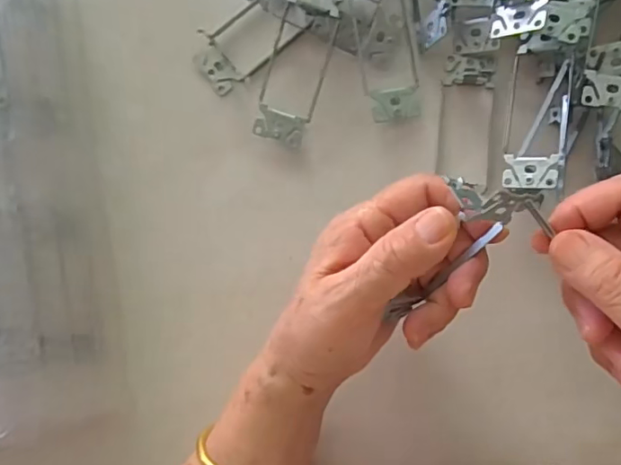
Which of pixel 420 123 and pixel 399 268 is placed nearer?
pixel 399 268

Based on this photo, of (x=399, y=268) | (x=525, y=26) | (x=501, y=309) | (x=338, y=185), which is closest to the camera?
(x=399, y=268)

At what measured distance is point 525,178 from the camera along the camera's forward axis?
314 mm

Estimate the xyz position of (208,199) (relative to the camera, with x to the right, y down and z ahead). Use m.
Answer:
(-0.067, -0.021, 0.385)

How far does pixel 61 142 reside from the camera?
38.3 cm

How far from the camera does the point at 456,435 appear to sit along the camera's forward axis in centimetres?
34.1

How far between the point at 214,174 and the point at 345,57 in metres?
0.118

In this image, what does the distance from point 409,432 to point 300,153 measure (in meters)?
0.204

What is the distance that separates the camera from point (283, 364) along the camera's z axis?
11.07 inches

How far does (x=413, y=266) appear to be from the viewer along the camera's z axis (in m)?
0.233

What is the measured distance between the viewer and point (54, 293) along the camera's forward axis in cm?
35.1

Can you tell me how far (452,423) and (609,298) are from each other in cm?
17.2

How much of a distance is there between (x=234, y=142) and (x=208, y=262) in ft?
0.276

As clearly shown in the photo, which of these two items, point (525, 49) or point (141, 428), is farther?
point (141, 428)

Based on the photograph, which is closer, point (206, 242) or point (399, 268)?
point (399, 268)

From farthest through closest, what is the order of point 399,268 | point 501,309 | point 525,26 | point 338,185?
point 338,185, point 501,309, point 525,26, point 399,268

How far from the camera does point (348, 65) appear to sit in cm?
36.0

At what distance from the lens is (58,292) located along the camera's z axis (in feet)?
1.163

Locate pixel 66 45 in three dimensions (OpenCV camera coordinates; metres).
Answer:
(-0.162, -0.126, 0.409)

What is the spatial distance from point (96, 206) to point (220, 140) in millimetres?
96

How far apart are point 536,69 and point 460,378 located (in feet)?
0.685

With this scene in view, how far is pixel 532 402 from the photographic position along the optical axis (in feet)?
1.087

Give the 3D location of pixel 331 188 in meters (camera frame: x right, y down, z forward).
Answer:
(0.016, -0.030, 0.377)
